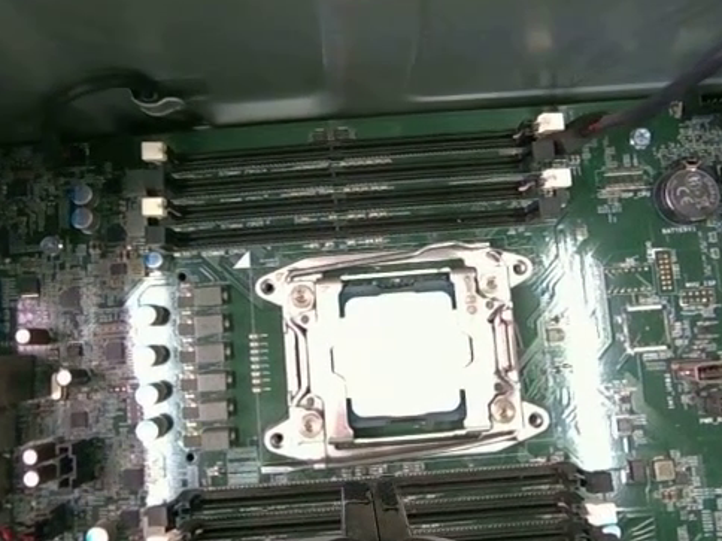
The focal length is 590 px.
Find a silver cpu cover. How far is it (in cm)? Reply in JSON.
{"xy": [403, 359], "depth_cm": 21.0}
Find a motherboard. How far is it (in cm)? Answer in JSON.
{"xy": [467, 307], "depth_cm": 21.4}
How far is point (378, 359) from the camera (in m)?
0.21
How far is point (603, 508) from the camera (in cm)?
19.4
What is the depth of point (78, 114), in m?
0.21
